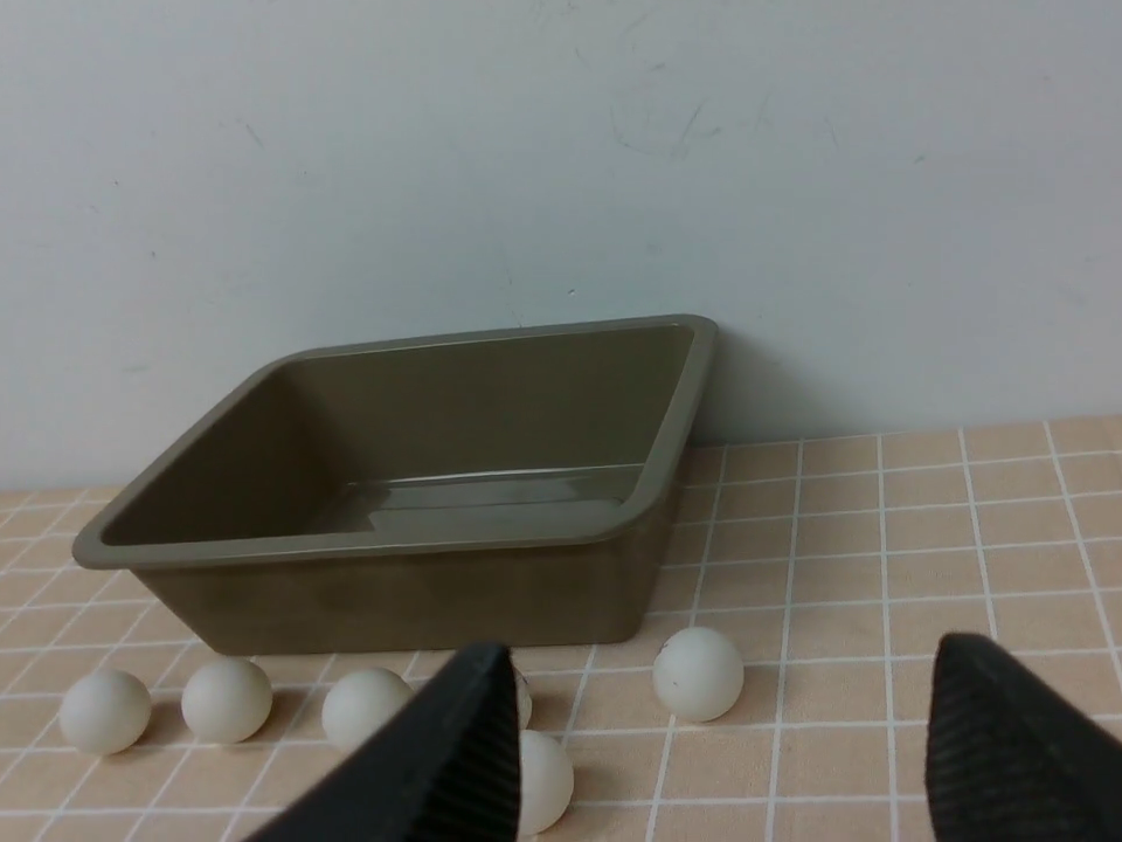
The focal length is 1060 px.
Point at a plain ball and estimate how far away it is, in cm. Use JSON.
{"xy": [109, 705], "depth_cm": 51.0}
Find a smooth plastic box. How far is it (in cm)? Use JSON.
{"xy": [415, 495], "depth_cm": 68.8}
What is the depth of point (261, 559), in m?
0.487
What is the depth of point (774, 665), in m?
0.492
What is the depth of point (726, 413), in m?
0.676
